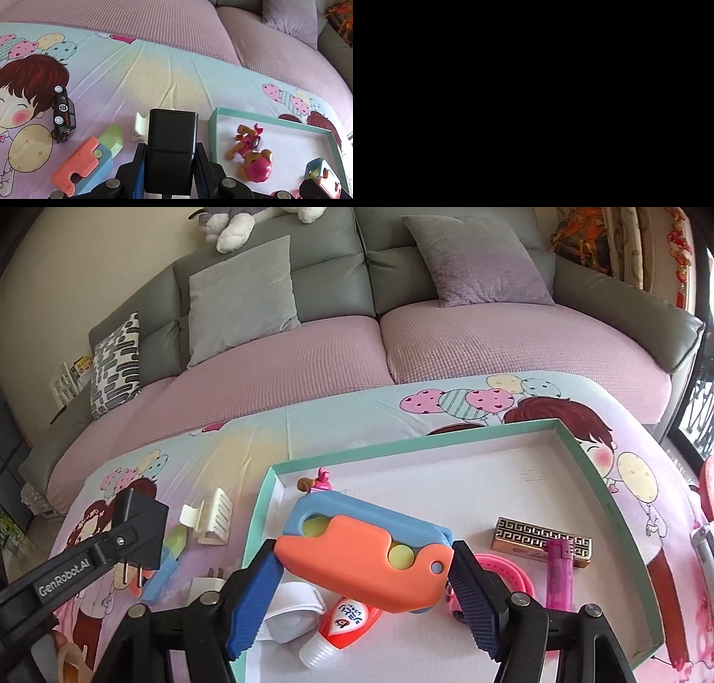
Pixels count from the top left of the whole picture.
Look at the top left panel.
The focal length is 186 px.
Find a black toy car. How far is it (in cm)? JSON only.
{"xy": [65, 117], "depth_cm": 18.3}
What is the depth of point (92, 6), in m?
0.429
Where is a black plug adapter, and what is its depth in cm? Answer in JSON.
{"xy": [171, 150], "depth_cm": 10.6}
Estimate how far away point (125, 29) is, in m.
0.397
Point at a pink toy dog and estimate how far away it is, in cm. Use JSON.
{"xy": [250, 152], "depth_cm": 20.9}
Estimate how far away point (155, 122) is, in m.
0.110
